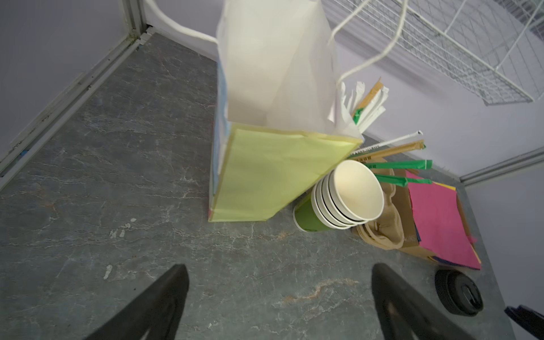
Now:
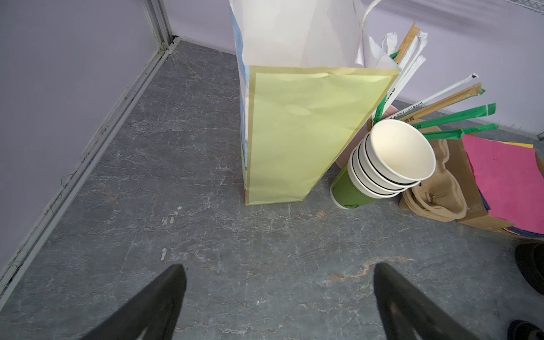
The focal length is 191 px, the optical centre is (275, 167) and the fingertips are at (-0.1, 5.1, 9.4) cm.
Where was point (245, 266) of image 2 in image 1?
[200, 287]
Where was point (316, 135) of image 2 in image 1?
[286, 176]
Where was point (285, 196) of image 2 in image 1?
[249, 217]
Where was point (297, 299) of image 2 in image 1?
[250, 320]
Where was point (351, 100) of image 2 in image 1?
[320, 155]
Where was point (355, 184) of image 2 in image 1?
[316, 213]
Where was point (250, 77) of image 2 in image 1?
[231, 131]
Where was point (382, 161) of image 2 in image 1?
[341, 199]
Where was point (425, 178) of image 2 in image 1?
[374, 218]
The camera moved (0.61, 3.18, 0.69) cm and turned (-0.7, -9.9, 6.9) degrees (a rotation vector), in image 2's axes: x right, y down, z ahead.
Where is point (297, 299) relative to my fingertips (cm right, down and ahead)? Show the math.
In image 1: (250, 320)
Lens distortion: small
With the camera's turn undone = (250, 320) rotated by (0.7, 9.9, -6.9) degrees = (301, 316)
Disparity in y = 316 - 299 = 17 px
Pixels from centre = 316 - 167 = 149 px
Depth = (focal length * move down - pixels from centre * move ahead) / disparity = (191 * 3.18 - 149 * 0.69) / 17 = (607.38 - 102.81) / 17 = 504.57 / 17 = 29.7 cm
Right of the camera ≈ 3.4 cm
Down from the camera ≈ 19.1 cm
From the fingertips = (right, down, depth) - fingertips = (3.4, 19.1, 29.7) - (-0.1, 5.1, 9.4) = (3.5, 14.0, 20.3) cm
Between the fingers? no
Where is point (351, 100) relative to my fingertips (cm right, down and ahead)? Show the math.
In image 1: (320, 155)
Lens distortion: small
With the camera's turn undone = (320, 155) rotated by (0.7, 9.9, -6.9) degrees = (355, 144)
Disparity in y = 144 - 100 = 44 px
Pixels from centre = 144 - 167 = -23 px
Depth = (focal length * move down - pixels from centre * move ahead) / disparity = (191 * 3.18 - (-23) * 0.69) / 44 = (607.38 - (-15.87)) / 44 = 623.25 / 44 = 14.2 cm
Right of the camera ≈ 5.6 cm
Down from the camera ≈ -4.7 cm
From the fingertips = (right, down, depth) - fingertips = (5.6, -4.7, 14.2) - (-0.1, 5.1, 9.4) = (5.7, -9.8, 4.8) cm
Between the fingers? no
